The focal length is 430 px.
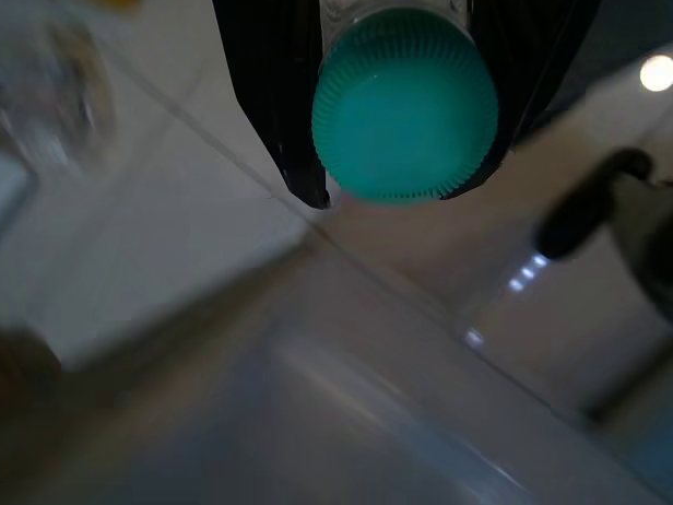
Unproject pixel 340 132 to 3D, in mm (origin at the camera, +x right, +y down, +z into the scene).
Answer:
(1, -19, 70)

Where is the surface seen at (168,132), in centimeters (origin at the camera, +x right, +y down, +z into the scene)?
(-25.2, -18.0, 65.8)

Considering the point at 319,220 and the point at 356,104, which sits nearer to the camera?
the point at 356,104

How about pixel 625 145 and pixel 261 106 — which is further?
pixel 625 145

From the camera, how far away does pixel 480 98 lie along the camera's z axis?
0.221 feet

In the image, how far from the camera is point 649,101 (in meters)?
0.56

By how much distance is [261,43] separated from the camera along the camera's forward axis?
70 mm

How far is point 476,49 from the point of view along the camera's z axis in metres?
0.07

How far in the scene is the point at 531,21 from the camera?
0.228ft

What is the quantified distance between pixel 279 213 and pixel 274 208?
0.037 feet

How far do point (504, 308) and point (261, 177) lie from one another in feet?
1.37

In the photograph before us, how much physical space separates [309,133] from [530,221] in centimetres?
60.6

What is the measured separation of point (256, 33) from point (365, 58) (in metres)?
0.02

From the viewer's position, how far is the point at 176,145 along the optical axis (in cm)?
66.3

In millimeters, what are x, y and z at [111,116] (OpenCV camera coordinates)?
(-328, -199, 640)

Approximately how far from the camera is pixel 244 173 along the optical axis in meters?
0.67

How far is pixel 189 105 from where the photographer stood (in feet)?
2.14

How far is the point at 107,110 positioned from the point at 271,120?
0.67 m

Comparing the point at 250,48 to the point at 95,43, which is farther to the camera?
the point at 95,43

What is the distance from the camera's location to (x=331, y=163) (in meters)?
0.07

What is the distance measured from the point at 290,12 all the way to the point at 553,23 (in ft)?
0.14
